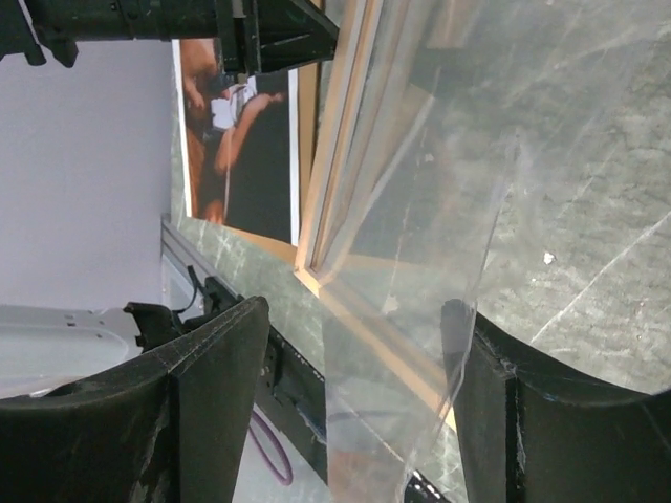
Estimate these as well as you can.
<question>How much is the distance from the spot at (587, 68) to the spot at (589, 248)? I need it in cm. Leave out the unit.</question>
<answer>9.8</answer>
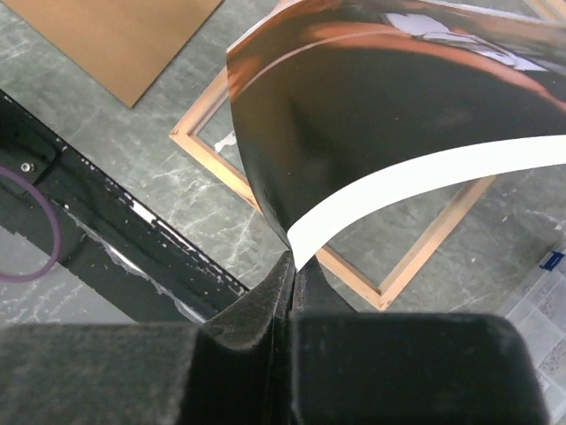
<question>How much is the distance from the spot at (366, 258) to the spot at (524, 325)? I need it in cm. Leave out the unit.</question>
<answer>20.9</answer>
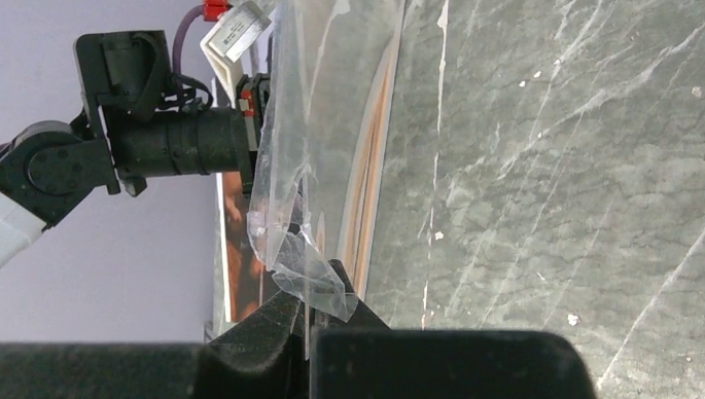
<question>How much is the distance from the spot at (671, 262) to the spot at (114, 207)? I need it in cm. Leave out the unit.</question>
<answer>69.9</answer>
